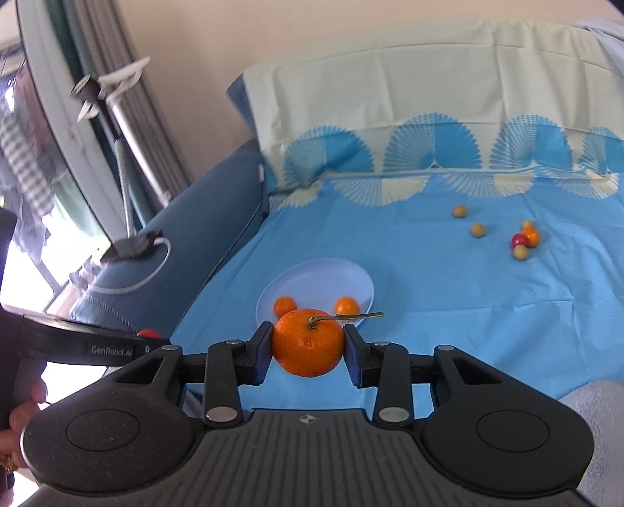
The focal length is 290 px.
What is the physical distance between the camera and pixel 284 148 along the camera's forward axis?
30.60 inches

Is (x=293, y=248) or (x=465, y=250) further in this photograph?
(x=293, y=248)

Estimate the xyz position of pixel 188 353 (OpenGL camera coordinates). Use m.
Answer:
(-0.200, -0.153, -0.443)

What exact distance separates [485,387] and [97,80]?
1.060 m

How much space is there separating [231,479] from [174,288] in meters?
0.510

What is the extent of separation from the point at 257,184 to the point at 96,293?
524 mm

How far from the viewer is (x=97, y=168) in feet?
3.075

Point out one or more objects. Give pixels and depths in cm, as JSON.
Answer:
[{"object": "plate", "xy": [324, 273], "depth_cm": 53.1}, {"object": "stemmed orange", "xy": [308, 343], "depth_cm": 11.7}]

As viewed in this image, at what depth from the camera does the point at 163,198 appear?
940 mm

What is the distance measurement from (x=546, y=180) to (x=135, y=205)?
4.216 ft

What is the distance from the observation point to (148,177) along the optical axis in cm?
88.4

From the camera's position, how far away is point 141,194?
928mm

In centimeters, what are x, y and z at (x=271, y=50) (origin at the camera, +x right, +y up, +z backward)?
(-12.2, 68.9, -77.0)

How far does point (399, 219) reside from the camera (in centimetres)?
61.0

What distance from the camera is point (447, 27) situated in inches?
19.65

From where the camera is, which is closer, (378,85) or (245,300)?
(245,300)

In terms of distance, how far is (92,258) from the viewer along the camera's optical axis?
83.07 inches

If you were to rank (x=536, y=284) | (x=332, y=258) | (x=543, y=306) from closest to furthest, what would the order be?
(x=543, y=306), (x=536, y=284), (x=332, y=258)
